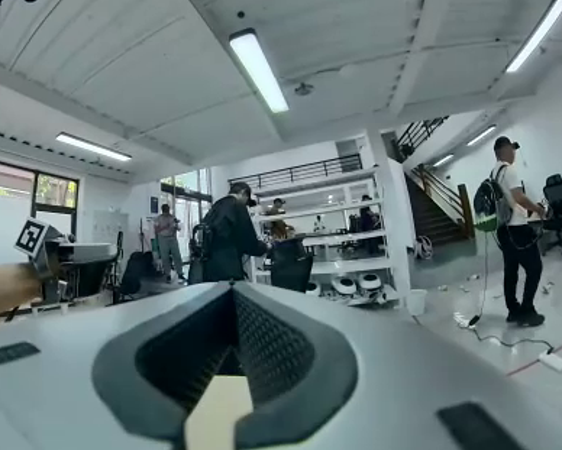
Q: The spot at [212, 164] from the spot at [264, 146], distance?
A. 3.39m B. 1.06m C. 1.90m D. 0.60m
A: B. 1.06m
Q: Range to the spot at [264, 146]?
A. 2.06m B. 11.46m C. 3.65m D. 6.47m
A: C. 3.65m
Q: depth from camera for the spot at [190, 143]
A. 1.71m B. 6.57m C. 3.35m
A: C. 3.35m
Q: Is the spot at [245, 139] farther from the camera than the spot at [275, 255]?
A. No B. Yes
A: B. Yes
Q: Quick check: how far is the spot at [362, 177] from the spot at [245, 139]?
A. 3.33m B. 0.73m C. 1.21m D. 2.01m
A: D. 2.01m
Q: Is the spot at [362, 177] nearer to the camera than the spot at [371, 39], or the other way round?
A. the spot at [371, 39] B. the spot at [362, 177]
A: A. the spot at [371, 39]
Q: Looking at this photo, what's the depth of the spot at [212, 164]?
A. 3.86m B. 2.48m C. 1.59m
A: A. 3.86m
